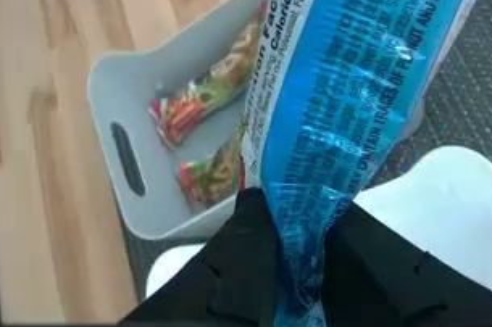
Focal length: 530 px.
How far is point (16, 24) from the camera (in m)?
0.54
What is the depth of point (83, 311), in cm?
40.6
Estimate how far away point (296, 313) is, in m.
0.09
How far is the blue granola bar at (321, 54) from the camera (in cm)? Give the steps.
Physical size ≈ 2.8 cm
Opposite edges: (263, 28), (421, 101)
Size in pixels = √((421 - 263)² + (101 - 28)²) = 174 px
Distance = focal length × physical size / size in pixels = 530 × 2.8 / 174 = 8.5 cm
